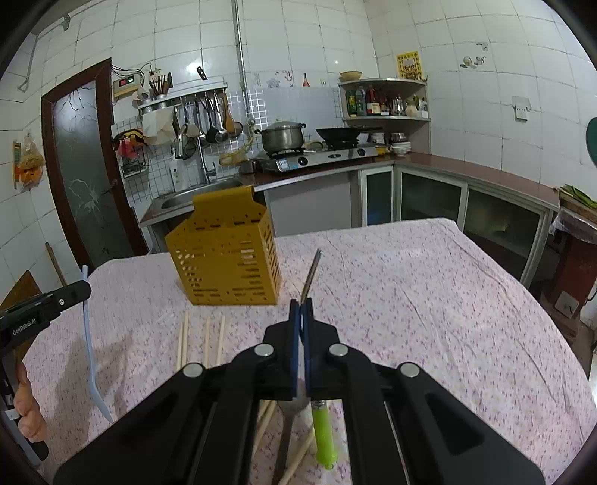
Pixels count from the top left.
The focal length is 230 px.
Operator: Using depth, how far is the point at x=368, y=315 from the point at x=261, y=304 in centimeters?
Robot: 15.9
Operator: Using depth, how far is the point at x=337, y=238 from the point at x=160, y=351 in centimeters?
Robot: 40.0
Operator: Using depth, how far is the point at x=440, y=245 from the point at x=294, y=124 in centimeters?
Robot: 107.2
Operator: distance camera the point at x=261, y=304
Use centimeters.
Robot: 34.0
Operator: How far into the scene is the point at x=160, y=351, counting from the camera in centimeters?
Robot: 26.2
